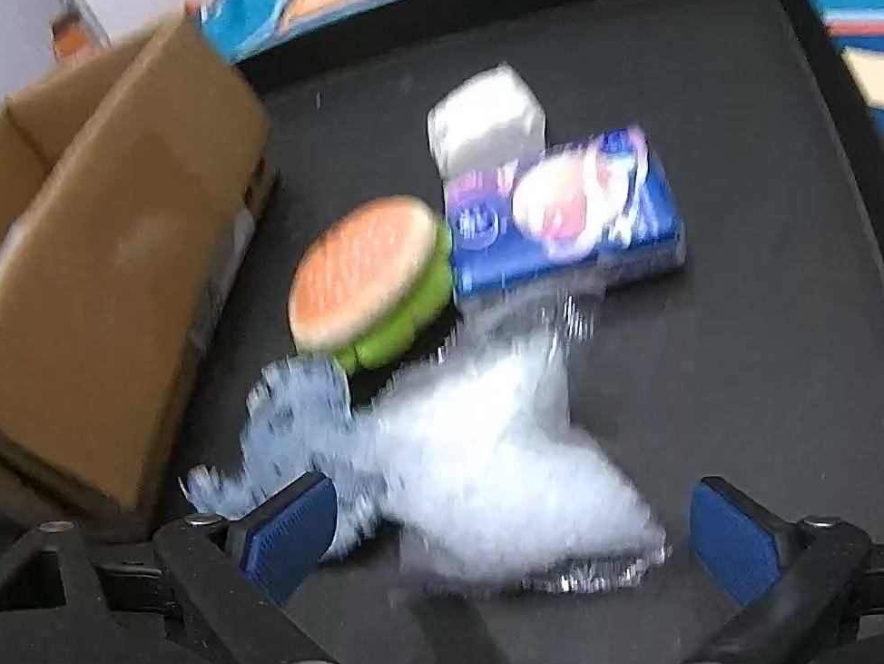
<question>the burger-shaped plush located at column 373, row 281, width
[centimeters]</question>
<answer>5.8 centimeters</answer>
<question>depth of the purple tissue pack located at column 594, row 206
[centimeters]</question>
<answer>20.6 centimeters</answer>
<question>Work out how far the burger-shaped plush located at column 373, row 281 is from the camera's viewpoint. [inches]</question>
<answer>8.0 inches</answer>
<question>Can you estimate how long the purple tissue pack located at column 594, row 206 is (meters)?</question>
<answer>0.071 meters</answer>
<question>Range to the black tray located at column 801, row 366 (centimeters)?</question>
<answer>17.8 centimeters</answer>
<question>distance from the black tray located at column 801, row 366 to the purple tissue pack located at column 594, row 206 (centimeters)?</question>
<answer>7.9 centimeters</answer>
